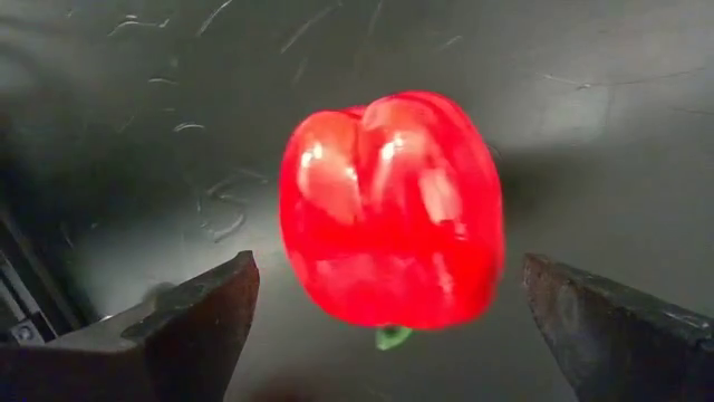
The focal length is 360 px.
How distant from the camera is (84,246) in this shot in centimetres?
21.5

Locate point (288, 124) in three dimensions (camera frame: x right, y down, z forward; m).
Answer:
(-0.034, -0.038, 0.172)

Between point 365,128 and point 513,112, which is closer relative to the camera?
point 365,128

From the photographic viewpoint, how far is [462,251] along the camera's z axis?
0.343 ft

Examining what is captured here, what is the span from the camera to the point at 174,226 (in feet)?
0.65

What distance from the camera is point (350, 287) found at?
0.374 ft

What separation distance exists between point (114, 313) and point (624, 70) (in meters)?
0.29

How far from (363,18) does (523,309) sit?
0.499 ft

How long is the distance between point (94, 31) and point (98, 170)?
72mm

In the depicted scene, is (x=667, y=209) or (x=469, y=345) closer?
(x=667, y=209)

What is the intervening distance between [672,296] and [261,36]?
0.711 ft

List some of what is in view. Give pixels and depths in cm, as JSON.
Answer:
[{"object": "red pepper", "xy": [389, 207], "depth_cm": 10.3}]

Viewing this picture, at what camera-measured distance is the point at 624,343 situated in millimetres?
70

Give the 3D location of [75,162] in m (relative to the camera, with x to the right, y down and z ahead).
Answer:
(-0.161, -0.024, 0.202)

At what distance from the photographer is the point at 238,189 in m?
0.19

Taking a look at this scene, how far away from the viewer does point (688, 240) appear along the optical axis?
0.15 meters

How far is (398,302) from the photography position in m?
0.11

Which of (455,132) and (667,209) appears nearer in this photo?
(455,132)
